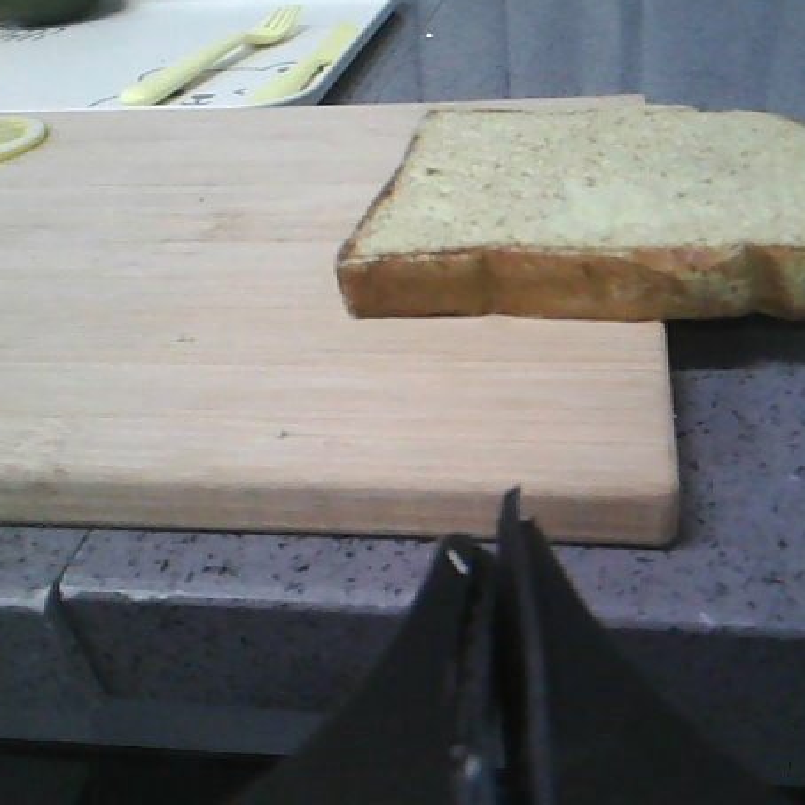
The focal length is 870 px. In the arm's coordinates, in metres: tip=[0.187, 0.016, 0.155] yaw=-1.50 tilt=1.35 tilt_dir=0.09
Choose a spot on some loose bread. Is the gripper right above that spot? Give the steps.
Loose bread: at (616, 211)
Going straight down, the gripper lands at: (528, 795)
Offset right in the picture: about 0.034 m
Offset up in the picture: about 0.144 m
Picture right, in the arm's axes = (cos(yaw), sin(yaw)) = (cos(-1.50), sin(-1.50)) = (0.071, -0.997)
Picture up, in the arm's axes = (-sin(yaw), cos(yaw)) = (0.997, 0.071)
Move = offset right * picture right + offset up * picture up = 0.034 * (0.071, -0.997) + 0.144 * (0.997, 0.071) = (0.146, -0.024) m
Target = tip + move = (0.187, 0.016) + (0.146, -0.024) = (0.333, -0.008) m
Length of the move = sqrt(0.146^2 + (-0.024)^2) = 0.148 m
Lined up (within 0.02 m)? 0.148 >= 0.02, so no
